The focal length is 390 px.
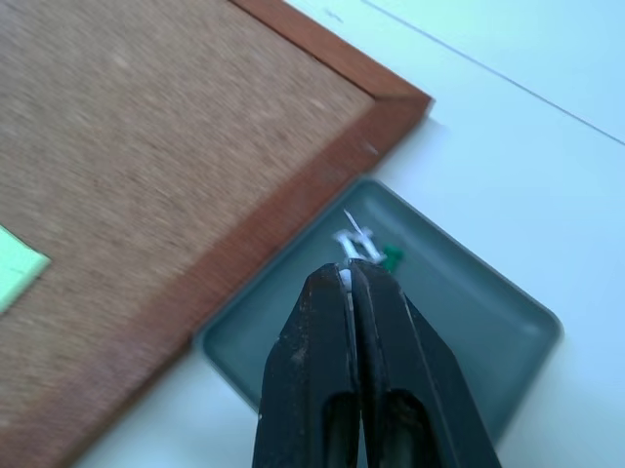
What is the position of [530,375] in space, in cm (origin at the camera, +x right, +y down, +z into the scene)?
(7.3, 4.6, 12.5)

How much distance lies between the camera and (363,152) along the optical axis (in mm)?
153

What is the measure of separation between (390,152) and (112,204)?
111 millimetres

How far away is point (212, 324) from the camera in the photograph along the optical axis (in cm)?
11.9

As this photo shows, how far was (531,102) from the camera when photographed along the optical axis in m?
0.184

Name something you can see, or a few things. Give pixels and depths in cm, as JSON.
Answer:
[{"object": "white pin", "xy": [350, 242], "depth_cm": 13.9}]

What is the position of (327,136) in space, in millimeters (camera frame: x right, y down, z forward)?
(8, -41, 159)

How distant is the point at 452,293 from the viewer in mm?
135

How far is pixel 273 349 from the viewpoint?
0.070m

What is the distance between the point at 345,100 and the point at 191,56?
2.84 inches

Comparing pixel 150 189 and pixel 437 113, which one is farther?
pixel 437 113

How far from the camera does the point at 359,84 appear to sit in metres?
0.172

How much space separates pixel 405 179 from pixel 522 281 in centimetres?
5.9

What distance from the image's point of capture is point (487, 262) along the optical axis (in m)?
0.146

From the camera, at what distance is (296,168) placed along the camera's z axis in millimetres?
151

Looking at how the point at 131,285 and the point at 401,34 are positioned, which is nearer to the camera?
the point at 131,285

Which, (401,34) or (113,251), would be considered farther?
(401,34)

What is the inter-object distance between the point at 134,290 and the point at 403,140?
0.399 ft
